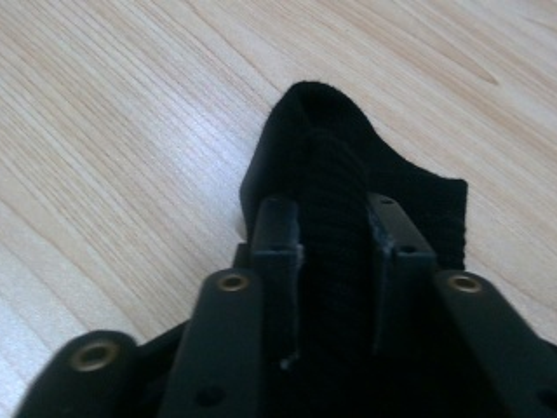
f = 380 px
What's the range from the camera to the surface at (321, 161)? Answer: Around 8.8 cm
Find a ribbed sock. Give the pixel, then the depth in centimeters. Answer: (329, 164), 8.8 cm
From where this photo was taken, how far away is the surface at (256, 195)? Answer: Around 9.5 cm
